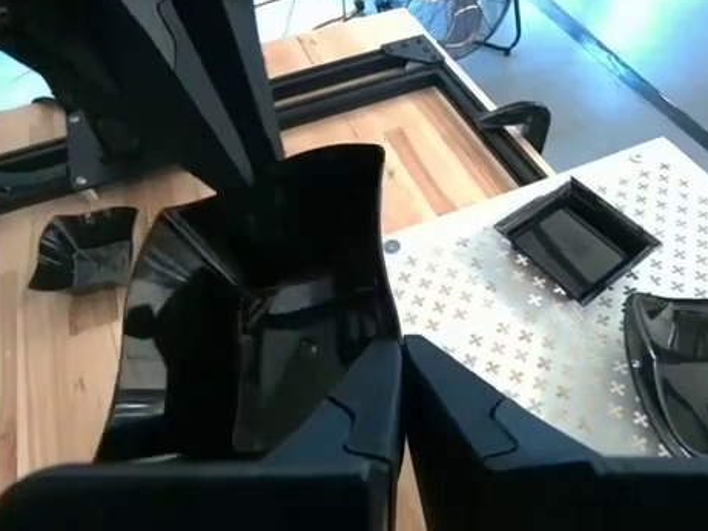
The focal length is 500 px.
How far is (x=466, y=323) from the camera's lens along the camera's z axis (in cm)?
25.8

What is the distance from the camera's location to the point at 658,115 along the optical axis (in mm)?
1877

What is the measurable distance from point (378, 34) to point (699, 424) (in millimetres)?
612

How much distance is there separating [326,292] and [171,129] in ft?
0.206

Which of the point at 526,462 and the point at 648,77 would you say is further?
the point at 648,77

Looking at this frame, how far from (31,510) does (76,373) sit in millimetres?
442

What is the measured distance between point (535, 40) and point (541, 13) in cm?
24.5

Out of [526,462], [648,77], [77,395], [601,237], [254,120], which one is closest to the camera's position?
[526,462]

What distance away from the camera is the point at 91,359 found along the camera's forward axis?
1.386 feet

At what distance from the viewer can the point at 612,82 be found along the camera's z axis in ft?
6.573

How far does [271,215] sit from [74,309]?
1.252 feet

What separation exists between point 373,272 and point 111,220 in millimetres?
414

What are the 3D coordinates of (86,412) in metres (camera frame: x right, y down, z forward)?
(-0.215, 0.118, 0.396)

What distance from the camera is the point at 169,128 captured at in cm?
13.1

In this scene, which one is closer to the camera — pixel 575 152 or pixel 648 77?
pixel 575 152

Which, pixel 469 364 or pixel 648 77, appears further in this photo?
pixel 648 77

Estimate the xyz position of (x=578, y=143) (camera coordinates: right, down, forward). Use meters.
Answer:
(0.821, -0.447, 1.802)

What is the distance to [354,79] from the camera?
2.015ft

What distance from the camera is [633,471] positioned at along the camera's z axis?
3.4 centimetres

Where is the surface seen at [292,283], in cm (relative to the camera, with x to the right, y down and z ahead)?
(-2.0, 0.6, 15.9)

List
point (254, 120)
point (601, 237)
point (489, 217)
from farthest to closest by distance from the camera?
1. point (489, 217)
2. point (601, 237)
3. point (254, 120)

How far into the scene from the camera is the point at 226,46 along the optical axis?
0.143m

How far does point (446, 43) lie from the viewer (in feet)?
6.143
